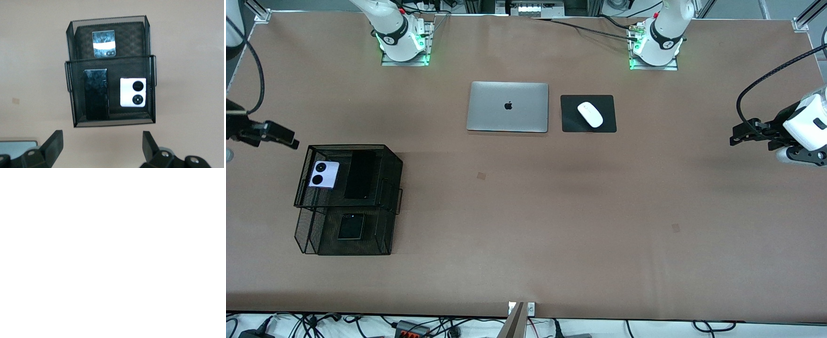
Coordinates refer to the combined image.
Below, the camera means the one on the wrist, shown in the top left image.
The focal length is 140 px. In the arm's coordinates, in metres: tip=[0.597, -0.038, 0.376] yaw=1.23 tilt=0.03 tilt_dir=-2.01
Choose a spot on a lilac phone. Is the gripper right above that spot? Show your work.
Lilac phone: at (132, 92)
Spot straight below the gripper: (112, 89)
Error right in the picture ≈ 0.063 m
Error up in the picture ≈ 0.010 m, ignoring height (the point only appears below the landing spot because of the viewpoint)
Picture right, in the arm's axes = (cos(yaw), sin(yaw)) = (cos(1.23), sin(1.23)) = (0.334, 0.942)
Picture up, in the arm's axes = (-sin(yaw), cos(yaw)) = (-0.942, 0.334)
Move = error right · picture right + error up · picture up = 0.063 · (0.334, 0.942) + 0.010 · (-0.942, 0.334) = (0.012, 0.063) m
Target = tip + move = (0.597, -0.038) + (0.012, 0.063) = (0.609, 0.025) m
Length of the move = √(0.012² + 0.063²) = 0.064 m
Lined up (within 0.02 m)? 0.064 ≥ 0.02, so no
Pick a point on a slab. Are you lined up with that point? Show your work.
Slab: at (96, 93)
Spot straight below the gripper: (112, 89)
Error right in the picture ≈ -0.044 m
Error up in the picture ≈ 0.005 m, ignoring height (the point only appears below the landing spot because of the viewpoint)
Picture right, in the arm's axes = (cos(yaw), sin(yaw)) = (cos(1.23), sin(1.23)) = (0.334, 0.942)
Picture up, in the arm's axes = (-sin(yaw), cos(yaw)) = (-0.942, 0.334)
Move = error right · picture right + error up · picture up = -0.044 · (0.334, 0.942) + 0.005 · (-0.942, 0.334) = (-0.019, -0.040) m
Target = tip + move = (0.597, -0.038) + (-0.019, -0.040) = (0.578, -0.078) m
Length of the move = √((-0.019)² + (-0.040)²) = 0.044 m
Lined up (within 0.02 m)? 0.044 ≥ 0.02, so no
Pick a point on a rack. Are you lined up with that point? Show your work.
Rack: at (150, 73)
Spot straight below the gripper: (112, 89)
Error right in the picture ≈ 0.119 m
Error up in the picture ≈ 0.063 m
Picture right, in the arm's axes = (cos(yaw), sin(yaw)) = (cos(1.23), sin(1.23)) = (0.334, 0.942)
Picture up, in the arm's axes = (-sin(yaw), cos(yaw)) = (-0.942, 0.334)
Move = error right · picture right + error up · picture up = 0.119 · (0.334, 0.942) + 0.063 · (-0.942, 0.334) = (-0.020, 0.133) m
Target = tip + move = (0.597, -0.038) + (-0.020, 0.133) = (0.577, 0.095) m
Length of the move = √((-0.020)² + 0.133²) = 0.134 m
Lined up (within 0.02 m)? 0.134 ≥ 0.02, so no
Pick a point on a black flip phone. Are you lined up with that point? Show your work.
Black flip phone: at (103, 43)
Spot straight below the gripper: (112, 89)
Error right in the picture ≈ -0.026 m
Error up in the picture ≈ 0.162 m
Picture right, in the arm's axes = (cos(yaw), sin(yaw)) = (cos(1.23), sin(1.23)) = (0.334, 0.942)
Picture up, in the arm's axes = (-sin(yaw), cos(yaw)) = (-0.942, 0.334)
Move = error right · picture right + error up · picture up = -0.026 · (0.334, 0.942) + 0.162 · (-0.942, 0.334) = (-0.161, 0.030) m
Target = tip + move = (0.597, -0.038) + (-0.161, 0.030) = (0.436, -0.008) m
Length of the move = √((-0.161)² + 0.030²) = 0.164 m
Lined up (within 0.02 m)? 0.164 ≥ 0.02, so no
